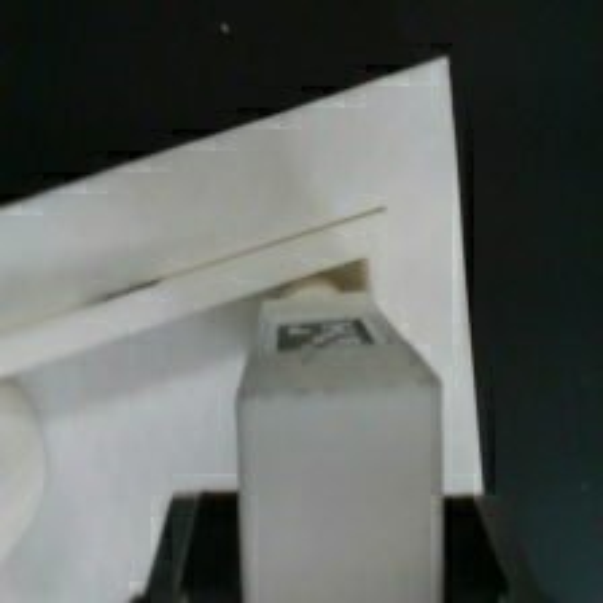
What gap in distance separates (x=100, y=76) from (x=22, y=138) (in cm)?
3.2

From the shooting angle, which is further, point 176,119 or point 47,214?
point 176,119

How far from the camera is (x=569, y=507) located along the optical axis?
6.08 inches

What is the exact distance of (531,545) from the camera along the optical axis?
15.6 cm

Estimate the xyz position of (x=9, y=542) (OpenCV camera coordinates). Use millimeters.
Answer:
(-96, 45, 137)

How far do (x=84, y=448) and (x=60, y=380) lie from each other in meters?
0.017

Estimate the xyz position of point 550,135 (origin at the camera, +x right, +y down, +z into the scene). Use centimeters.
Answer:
(8.3, -3.1, 14.4)

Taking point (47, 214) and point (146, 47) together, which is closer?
point (47, 214)

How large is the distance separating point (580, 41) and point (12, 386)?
202 mm

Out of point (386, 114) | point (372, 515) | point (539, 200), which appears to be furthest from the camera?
point (539, 200)

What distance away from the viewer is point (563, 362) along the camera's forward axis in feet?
0.493

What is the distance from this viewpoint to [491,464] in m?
0.154

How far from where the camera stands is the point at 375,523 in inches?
2.50

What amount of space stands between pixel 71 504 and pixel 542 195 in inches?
7.22

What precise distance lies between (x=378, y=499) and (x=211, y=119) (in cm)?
11.1

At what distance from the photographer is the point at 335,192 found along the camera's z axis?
0.122 m

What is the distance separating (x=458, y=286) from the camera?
0.122 metres

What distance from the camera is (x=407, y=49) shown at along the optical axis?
0.474ft

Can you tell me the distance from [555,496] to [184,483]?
0.447 feet

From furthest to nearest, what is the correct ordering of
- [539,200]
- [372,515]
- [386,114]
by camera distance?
[539,200], [386,114], [372,515]

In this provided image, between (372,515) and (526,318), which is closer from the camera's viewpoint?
(372,515)

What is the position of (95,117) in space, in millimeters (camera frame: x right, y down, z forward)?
(-75, -36, 152)

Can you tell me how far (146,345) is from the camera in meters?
0.156
